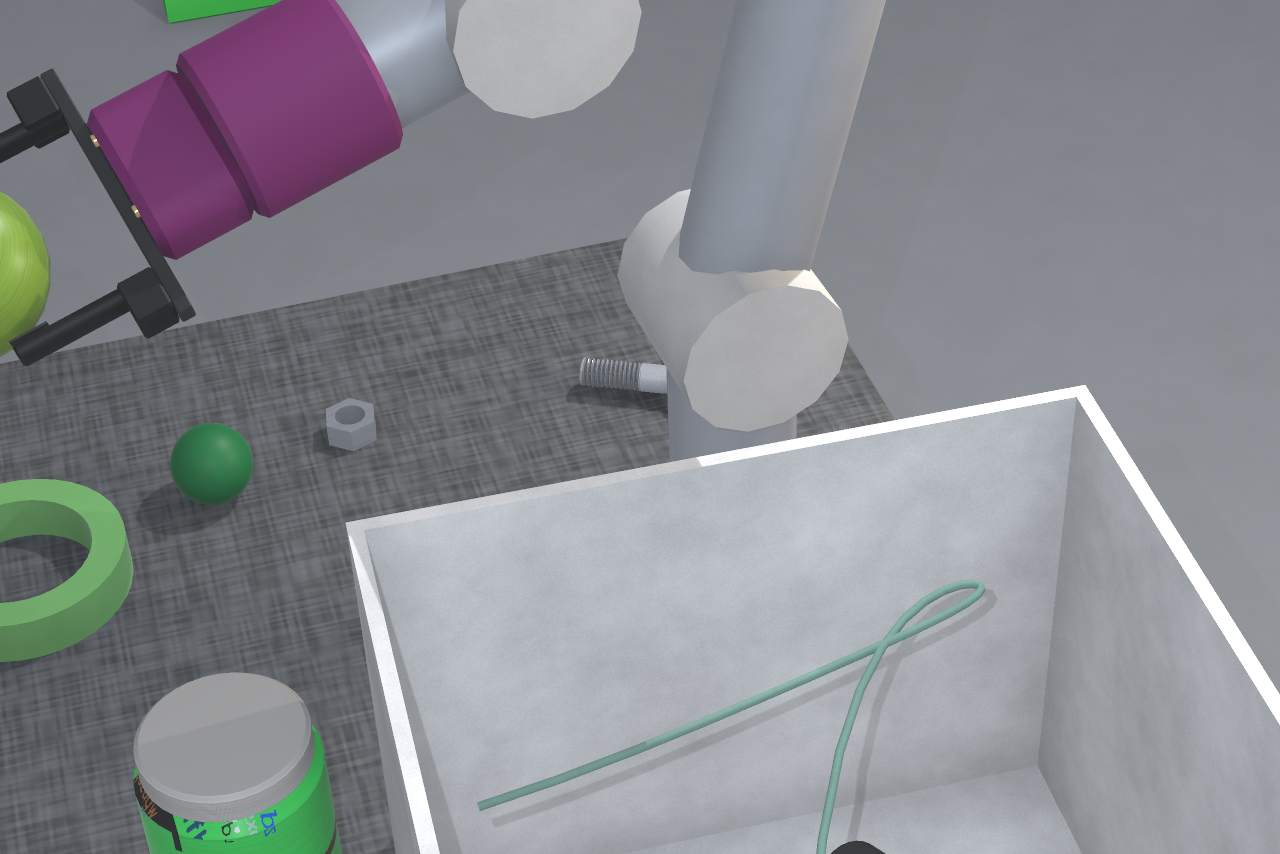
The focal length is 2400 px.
- Depth estimate for the jar @ (233, 771), please. Roughly is fine. Use a full sentence.
- The camera sees the jar @ (233, 771) at a depth of 37 inches.
- Measure how far the point at (354, 697) and the nut @ (351, 424) are from each other. Roughly is fine. Use a full sentence.
- The point at (354, 697) and the nut @ (351, 424) are 7 inches apart.
- The point at (285, 810) or the nut @ (351, 424): which one is farther away from the camera? Use a full sentence.
- Looking at the point at (285, 810) and the nut @ (351, 424), the one further back is the nut @ (351, 424).
- Let me check the distance from the point at (442, 799) to the jar @ (233, 771). Roughly is fine. Use a full sentence.
- Taking depth into account, the point at (442, 799) and the jar @ (233, 771) are 4 inches apart.
- Quick check: how far is the point at (1031, 79) from the ball @ (211, 463)? Roughly is fine. Use a full sentence.
- Between the point at (1031, 79) and the ball @ (211, 463), the distance is 68 inches.
- How far apart are the point at (426, 783) and the point at (596, 791) in real space, point to point? Roughly is fine. Use a full sentence.
- Taking depth into account, the point at (426, 783) and the point at (596, 791) are 3 inches apart.
- Depth estimate for the ball @ (211, 463), please. Roughly is fine. Use a full sentence.
- From where the picture was taken, the ball @ (211, 463) is about 48 inches away.
- How far does the camera sit from the point at (426, 783)? Roughly is fine. Use a full sentence.
- The estimated depth of the point at (426, 783) from the camera is 40 inches.
